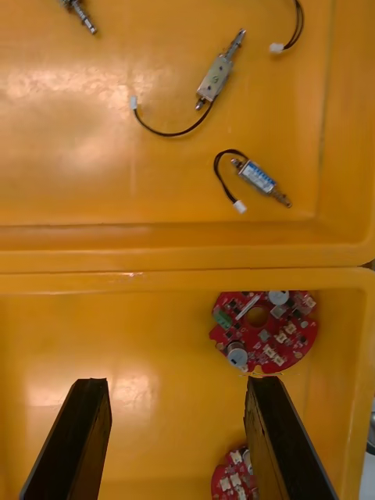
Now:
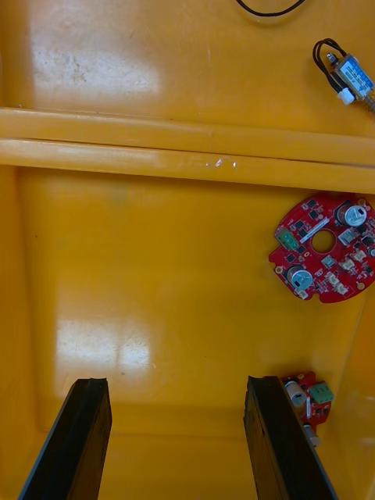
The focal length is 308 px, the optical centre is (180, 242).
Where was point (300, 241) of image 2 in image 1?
[235, 319]
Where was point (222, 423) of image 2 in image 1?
[191, 494]
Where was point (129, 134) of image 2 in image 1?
[49, 262]
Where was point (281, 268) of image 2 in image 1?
[222, 344]
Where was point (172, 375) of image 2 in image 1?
[135, 451]
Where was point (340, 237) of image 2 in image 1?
[271, 311]
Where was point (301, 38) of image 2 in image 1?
[209, 146]
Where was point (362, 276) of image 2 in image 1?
[297, 346]
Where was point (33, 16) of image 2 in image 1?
out of view
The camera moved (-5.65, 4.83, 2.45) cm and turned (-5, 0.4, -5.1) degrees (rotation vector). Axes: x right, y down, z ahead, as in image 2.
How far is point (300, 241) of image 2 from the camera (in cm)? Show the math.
In image 1: (235, 319)
Lens distortion: small
Corrected for the turn = (235, 319) rotated by (5, -0.4, 5.1) degrees = (226, 295)
Disparity in x = 226 - 300 = -74 px
Pixels from centre = 226 - 180 = 46 px
Depth = (focal length * move right - pixels from centre * move ahead) / disparity = (308 * (-5.65) - 46 * 2.45) / (-74) = (-1740.2 - 112.7) / (-74) = -1852.9 / (-74) = 25.0 cm
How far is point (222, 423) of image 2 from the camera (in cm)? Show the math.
In image 1: (191, 494)
Lens distortion: too large to triangulate
Depth: about 31.4 cm
